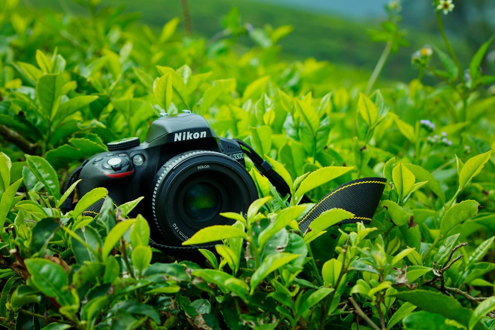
Width of the camera lens at (199, 193) greater than 17 cm?
1: No 2: Yes
1

From end to end, how long is the mode dial?
1: 10.5 cm 2: 5.0 cm 3: 2.4 cm
3

How wide does the black dslr camera at (173, 177) measure?
1: 8.9 cm 2: 12.5 cm 3: 4.5 cm 4: 6.3 cm
2

What's the spatial distance between the mode dial at (123, 144) and the camera lens at (199, 193)?
1: 6.7 cm 2: 10.4 cm
1

In three-dimensional space, how far apart are the plant stem at (449, 46) and the black dslr camera at (173, 177)?
1: 20.0 cm 2: 12.3 cm 3: 32.7 cm 4: 53.4 cm
3

Tell me how far into the scene the black dslr camera at (173, 177) sits, measured from the camera.
1: 28.3 cm 2: 9.2 cm 3: 16.2 cm 4: 49.7 cm
4

Which of the plant stem at (449, 46) and the camera lens at (199, 193) is the camera farther from?
1: the plant stem 2: the camera lens
1

